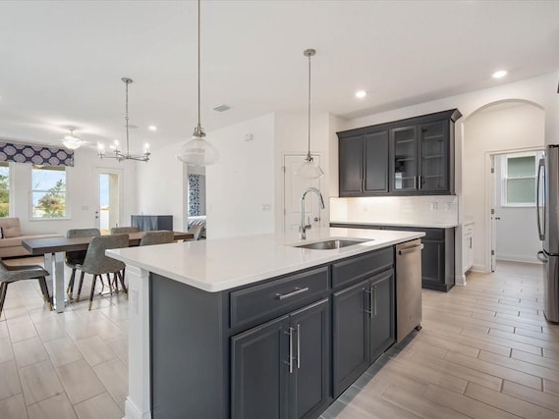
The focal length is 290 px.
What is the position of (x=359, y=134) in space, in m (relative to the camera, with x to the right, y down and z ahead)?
(1.32, -1.23, 4.87)

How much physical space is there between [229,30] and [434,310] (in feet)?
11.5

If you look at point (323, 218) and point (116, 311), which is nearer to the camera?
point (116, 311)

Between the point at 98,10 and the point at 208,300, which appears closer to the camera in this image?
the point at 208,300

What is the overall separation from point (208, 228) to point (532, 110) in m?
6.01

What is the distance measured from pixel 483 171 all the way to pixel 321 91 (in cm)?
317

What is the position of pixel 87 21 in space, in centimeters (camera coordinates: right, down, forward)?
(-160, -157, 245)

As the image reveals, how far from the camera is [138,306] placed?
59.3 inches

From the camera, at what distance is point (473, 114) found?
4069 millimetres

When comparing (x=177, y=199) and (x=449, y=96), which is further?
(x=177, y=199)

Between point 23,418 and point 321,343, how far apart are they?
5.56 feet

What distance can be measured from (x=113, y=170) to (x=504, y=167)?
32.0ft

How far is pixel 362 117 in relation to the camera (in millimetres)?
5207

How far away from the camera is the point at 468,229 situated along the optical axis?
4.53 m

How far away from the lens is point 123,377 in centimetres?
200

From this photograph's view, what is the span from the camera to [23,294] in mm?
3813

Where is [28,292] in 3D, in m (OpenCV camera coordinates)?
(-3.34, 1.11, 3.90)

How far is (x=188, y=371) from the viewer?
125 cm

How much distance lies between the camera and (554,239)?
109 inches

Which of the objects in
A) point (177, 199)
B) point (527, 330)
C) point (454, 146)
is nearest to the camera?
point (527, 330)

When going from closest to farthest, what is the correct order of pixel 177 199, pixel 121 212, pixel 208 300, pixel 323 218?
pixel 208 300 < pixel 323 218 < pixel 177 199 < pixel 121 212

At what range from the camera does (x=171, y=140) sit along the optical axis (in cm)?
706

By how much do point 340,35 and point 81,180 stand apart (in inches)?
312
